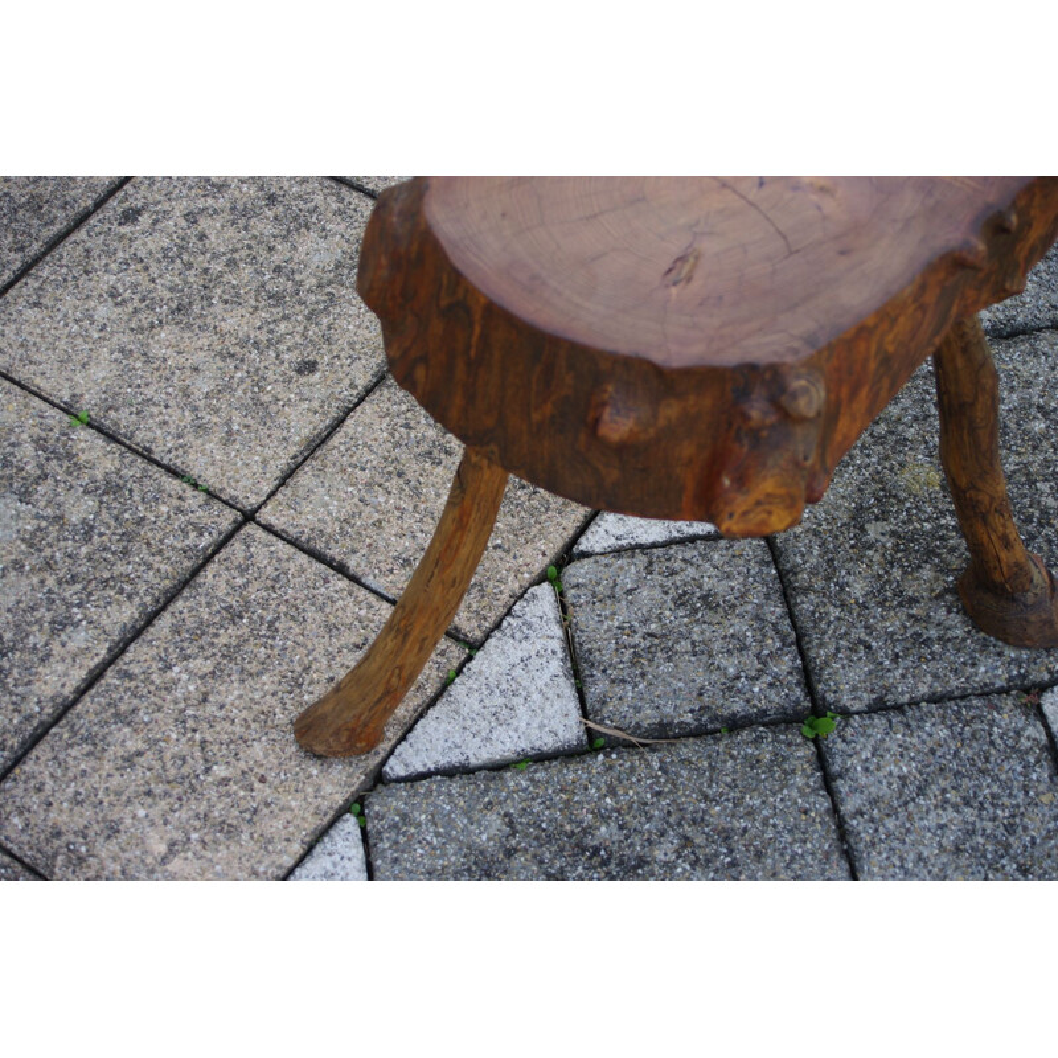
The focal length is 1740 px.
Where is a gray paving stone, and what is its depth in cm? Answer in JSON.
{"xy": [619, 817], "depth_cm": 79.2}
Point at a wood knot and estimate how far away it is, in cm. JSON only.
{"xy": [622, 417], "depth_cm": 59.1}
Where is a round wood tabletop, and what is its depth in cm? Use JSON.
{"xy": [705, 255], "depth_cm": 61.1}
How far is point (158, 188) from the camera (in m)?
1.002
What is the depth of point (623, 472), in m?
0.612
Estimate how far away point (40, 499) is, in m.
0.878
